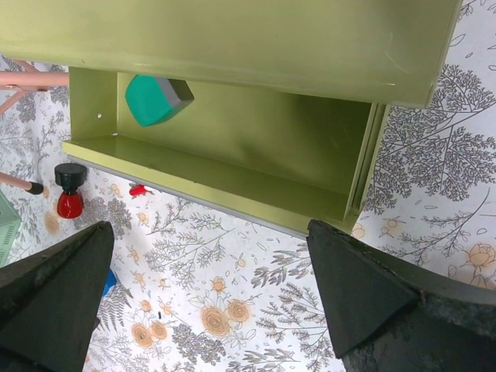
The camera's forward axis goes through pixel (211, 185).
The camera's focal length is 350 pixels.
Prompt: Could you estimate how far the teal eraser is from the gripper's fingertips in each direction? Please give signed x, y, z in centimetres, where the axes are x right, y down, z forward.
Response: [-4.2, -9.0, 12.7]

